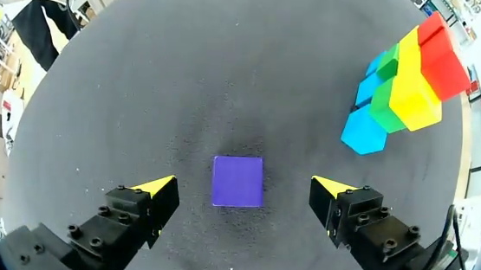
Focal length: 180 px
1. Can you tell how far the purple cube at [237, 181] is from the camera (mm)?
Approximately 97 millimeters.
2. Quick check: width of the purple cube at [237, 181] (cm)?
Approximately 2.8 centimeters.
